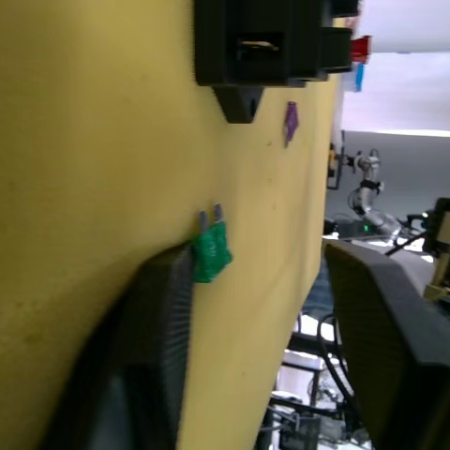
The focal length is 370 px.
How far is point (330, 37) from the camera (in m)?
0.086
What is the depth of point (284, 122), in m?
0.190
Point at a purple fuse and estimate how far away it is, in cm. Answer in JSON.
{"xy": [292, 122], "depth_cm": 20.2}
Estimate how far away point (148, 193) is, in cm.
7.5
